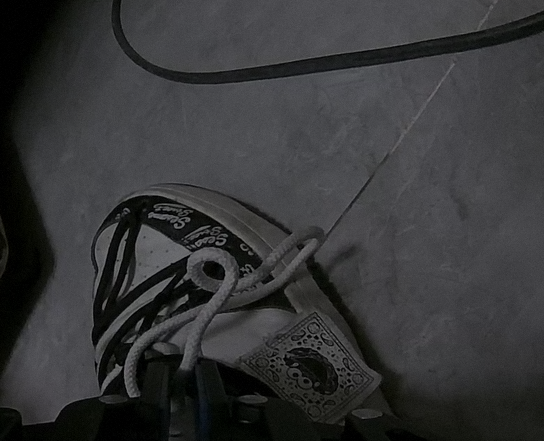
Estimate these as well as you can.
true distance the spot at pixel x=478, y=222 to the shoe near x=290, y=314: 8.9 centimeters
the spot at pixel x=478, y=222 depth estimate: 20.8 centimeters
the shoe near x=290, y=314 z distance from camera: 21.2 centimeters
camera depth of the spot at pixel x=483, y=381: 19.1 centimeters
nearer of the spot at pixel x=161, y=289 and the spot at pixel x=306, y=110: The spot at pixel x=161, y=289
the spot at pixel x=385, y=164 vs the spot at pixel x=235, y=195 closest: The spot at pixel x=385, y=164
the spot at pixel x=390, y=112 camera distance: 24.7 centimeters
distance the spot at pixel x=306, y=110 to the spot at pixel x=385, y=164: 6.1 centimeters
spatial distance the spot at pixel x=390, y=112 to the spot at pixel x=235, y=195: 10.5 centimeters
